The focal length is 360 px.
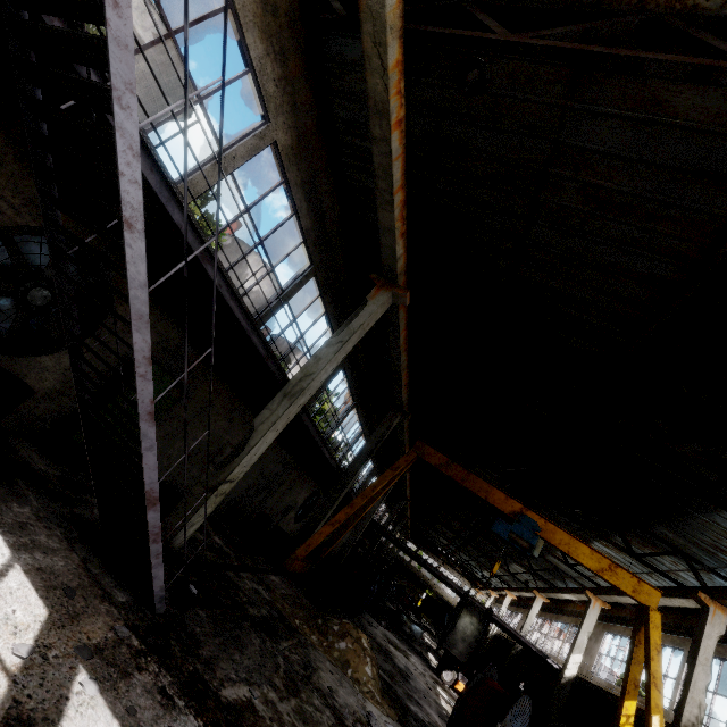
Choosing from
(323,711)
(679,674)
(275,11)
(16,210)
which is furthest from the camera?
(679,674)

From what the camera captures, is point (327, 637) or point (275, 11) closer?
point (275, 11)

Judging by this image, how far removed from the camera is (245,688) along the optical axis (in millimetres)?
4805

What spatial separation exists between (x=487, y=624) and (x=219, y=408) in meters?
10.6

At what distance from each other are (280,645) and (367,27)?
34.6 ft

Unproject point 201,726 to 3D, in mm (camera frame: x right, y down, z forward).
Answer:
(-1631, 3656, 3662)

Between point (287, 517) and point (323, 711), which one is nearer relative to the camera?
point (323, 711)

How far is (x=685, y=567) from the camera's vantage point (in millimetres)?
14898

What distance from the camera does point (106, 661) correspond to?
350 cm

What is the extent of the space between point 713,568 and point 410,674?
1202 cm

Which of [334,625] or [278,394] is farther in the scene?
[334,625]

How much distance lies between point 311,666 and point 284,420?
482cm

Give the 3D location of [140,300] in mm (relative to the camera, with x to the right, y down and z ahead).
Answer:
(-1619, -457, 2637)

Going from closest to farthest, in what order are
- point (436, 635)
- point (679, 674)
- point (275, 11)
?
point (275, 11), point (679, 674), point (436, 635)

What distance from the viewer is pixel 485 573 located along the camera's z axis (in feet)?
159

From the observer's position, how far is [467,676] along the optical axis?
1741 centimetres

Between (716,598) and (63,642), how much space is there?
17.1m

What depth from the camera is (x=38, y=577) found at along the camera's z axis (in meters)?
3.82

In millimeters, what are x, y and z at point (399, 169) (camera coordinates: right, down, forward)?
(708, -3830, 7188)

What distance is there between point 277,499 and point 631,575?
46.2 ft

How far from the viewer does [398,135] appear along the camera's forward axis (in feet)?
21.8

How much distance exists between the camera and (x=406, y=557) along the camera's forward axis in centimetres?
6144

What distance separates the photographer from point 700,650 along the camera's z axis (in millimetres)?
11156
